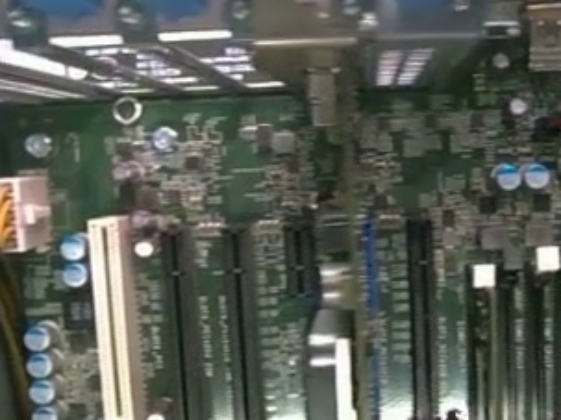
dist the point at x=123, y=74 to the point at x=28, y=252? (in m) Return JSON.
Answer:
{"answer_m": 0.090}
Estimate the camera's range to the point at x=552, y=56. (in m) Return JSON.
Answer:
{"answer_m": 0.221}
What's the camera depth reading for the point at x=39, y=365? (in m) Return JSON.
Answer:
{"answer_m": 0.256}
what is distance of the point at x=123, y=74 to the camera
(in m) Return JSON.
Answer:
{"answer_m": 0.200}
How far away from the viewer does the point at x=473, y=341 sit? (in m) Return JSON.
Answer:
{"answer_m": 0.244}
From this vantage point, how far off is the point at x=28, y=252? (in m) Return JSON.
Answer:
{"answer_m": 0.262}
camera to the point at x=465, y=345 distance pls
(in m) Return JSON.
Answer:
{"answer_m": 0.245}
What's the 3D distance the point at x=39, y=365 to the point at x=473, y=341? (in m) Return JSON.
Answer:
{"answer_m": 0.145}
